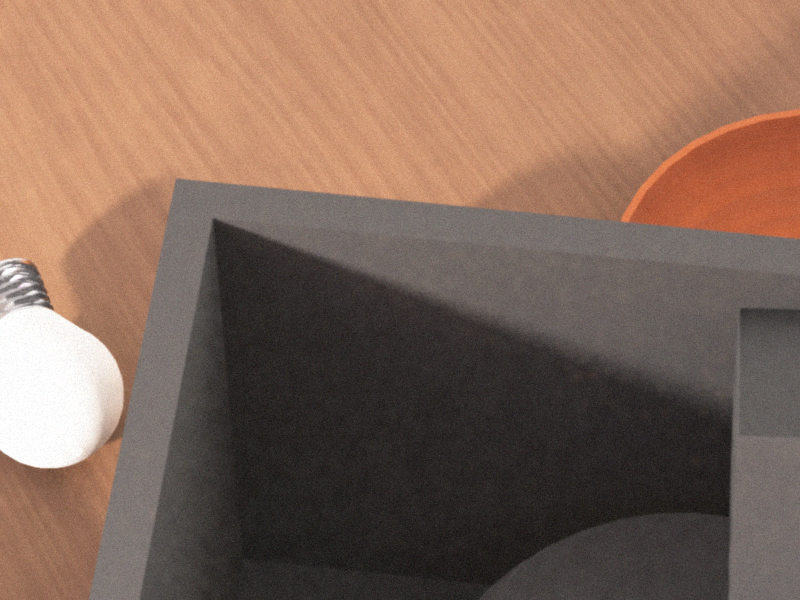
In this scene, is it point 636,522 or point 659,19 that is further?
point 659,19

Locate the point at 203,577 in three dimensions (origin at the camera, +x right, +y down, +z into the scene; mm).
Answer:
(-63, 89, 692)

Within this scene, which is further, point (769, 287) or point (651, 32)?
point (651, 32)

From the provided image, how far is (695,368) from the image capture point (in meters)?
0.668

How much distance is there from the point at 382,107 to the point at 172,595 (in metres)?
0.362

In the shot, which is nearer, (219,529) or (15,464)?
(219,529)

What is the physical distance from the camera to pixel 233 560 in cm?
77.6

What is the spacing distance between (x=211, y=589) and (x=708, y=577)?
6.48 inches

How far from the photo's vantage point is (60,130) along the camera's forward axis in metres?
0.926

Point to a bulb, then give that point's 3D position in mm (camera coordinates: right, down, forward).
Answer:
(50, 377), at (-129, 29, 793)

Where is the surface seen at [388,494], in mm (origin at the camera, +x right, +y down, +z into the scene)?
(-4, 68, 756)

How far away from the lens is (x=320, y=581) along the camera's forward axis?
2.639ft

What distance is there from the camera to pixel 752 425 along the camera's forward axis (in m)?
0.582

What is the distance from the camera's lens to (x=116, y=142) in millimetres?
923

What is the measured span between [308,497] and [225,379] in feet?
0.270

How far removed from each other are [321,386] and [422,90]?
27.2 centimetres

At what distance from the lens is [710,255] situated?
62.5 cm

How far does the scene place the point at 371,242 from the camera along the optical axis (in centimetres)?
63.1
